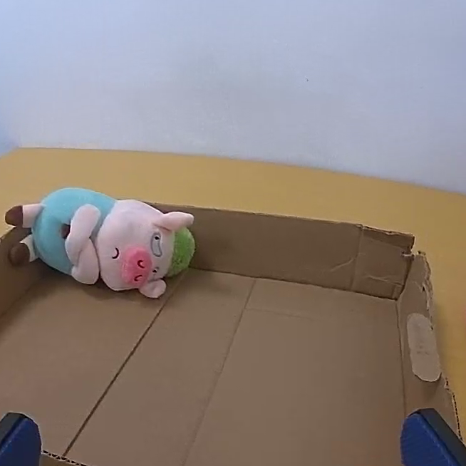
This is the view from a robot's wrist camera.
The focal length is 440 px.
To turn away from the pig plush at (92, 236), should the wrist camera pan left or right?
right
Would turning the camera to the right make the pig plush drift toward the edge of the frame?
yes
